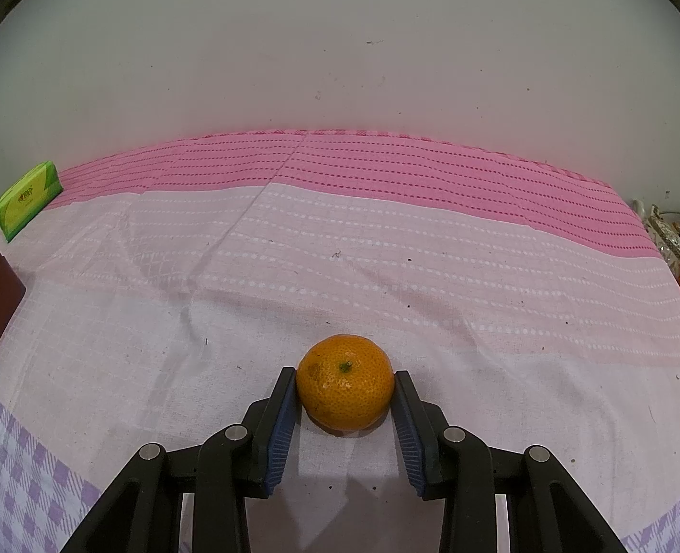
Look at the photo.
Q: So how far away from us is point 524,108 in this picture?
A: Estimated at 272 millimetres.
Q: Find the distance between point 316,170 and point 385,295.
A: Estimated: 154 millimetres.
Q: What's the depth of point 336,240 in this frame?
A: Around 190 millimetres.
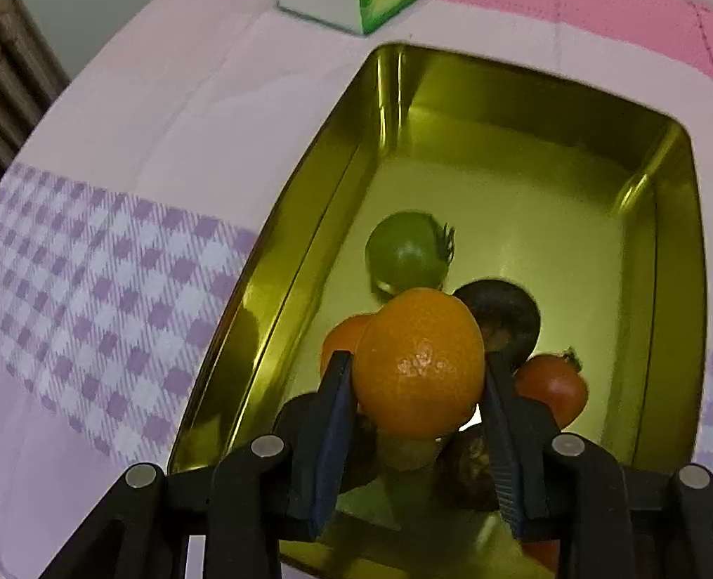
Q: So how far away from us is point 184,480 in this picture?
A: Estimated at 78 millimetres.
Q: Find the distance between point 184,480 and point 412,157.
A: Estimated: 197 millimetres.
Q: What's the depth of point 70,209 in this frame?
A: Around 247 millimetres.
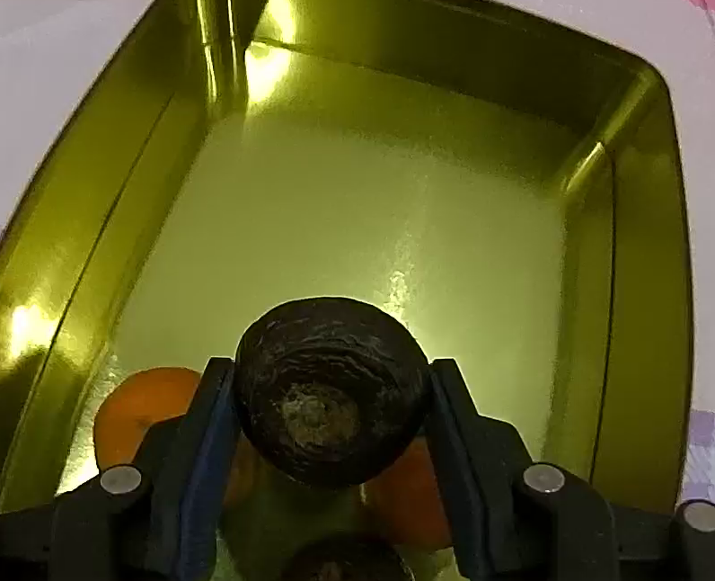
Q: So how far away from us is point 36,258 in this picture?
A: Estimated at 134 millimetres.
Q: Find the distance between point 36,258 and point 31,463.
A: Estimated: 64 millimetres.
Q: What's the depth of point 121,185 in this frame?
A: Around 173 millimetres.
